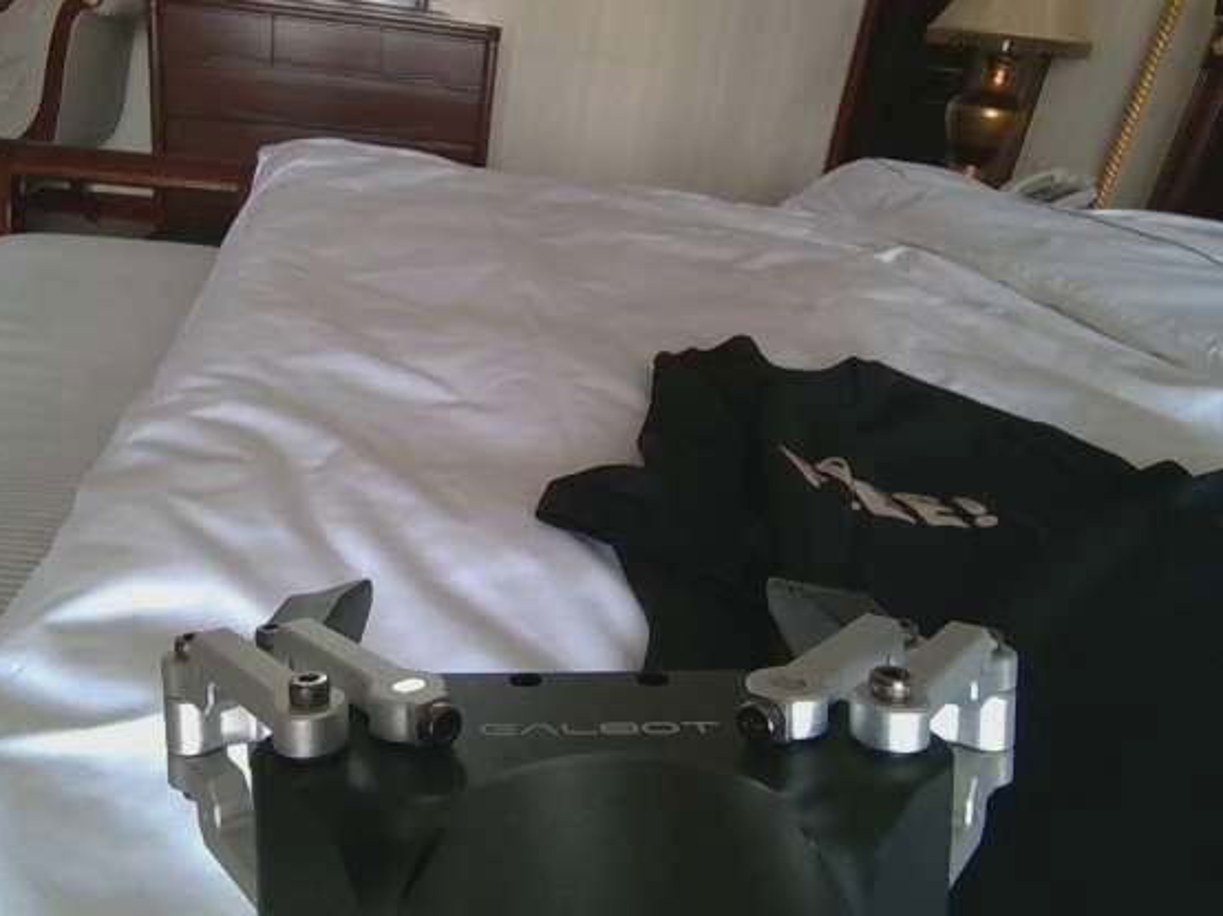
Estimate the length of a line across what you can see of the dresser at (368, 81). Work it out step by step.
Real span ≈ 113.2 cm
Endpoints: (153, 69), (492, 89)
Span in the image = sqrt((492 - 153)^2 + (89 - 69)^2) = 340 px
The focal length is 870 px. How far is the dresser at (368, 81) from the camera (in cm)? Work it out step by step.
Distance from the camera = focal length * real span / span in the image = 870 * 113.2 / 340 = 289.7 cm
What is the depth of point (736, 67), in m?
3.630
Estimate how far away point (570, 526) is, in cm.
47.2
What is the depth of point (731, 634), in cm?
41.2
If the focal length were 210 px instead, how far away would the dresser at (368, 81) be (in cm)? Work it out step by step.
Distance from the camera = focal length * real span / span in the image = 210 * 113.2 / 340 = 69.9 cm
